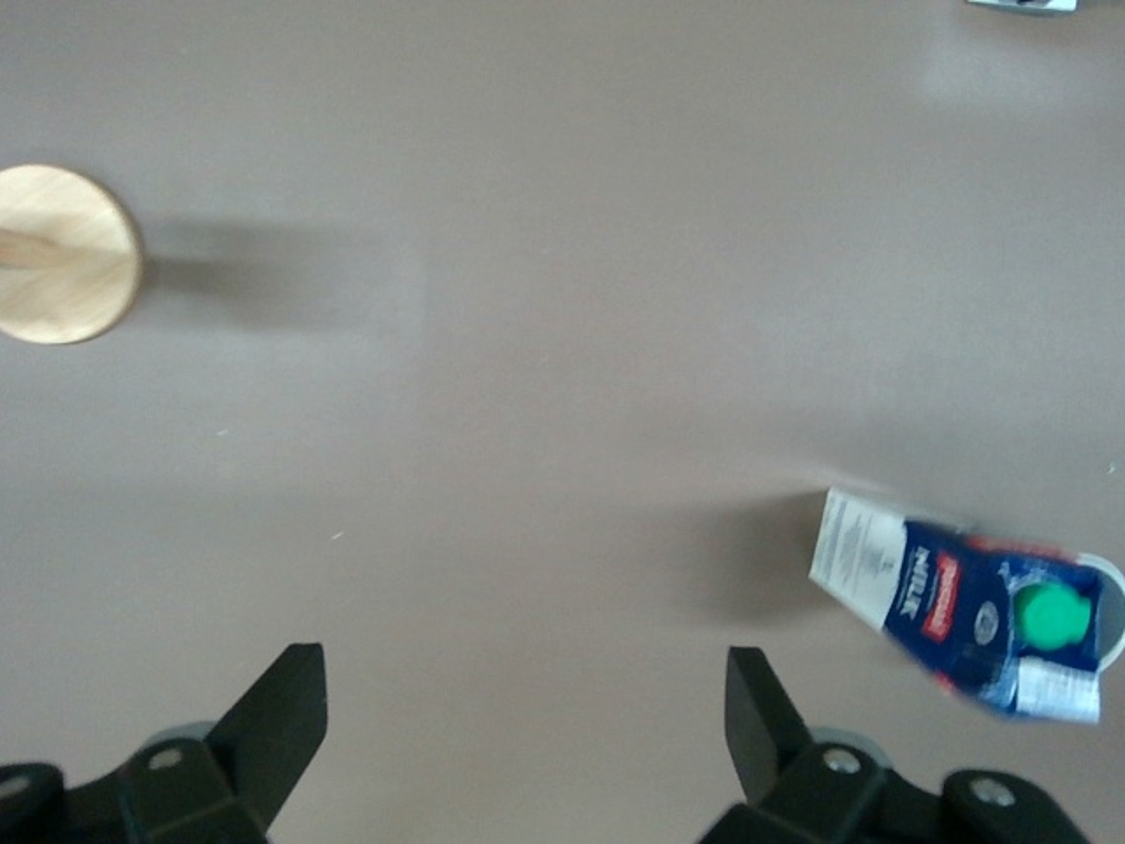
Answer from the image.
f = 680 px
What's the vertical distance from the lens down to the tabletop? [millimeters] Approx. 512 mm.
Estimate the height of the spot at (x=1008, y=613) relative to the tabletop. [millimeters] Approx. 206 mm.
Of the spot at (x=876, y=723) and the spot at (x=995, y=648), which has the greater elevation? The spot at (x=995, y=648).
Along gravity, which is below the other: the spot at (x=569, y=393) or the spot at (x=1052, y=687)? The spot at (x=569, y=393).
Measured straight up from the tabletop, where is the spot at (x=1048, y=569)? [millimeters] Approx. 203 mm.
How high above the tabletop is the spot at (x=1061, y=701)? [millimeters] Approx. 214 mm.
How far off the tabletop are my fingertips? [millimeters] Approx. 354 mm.
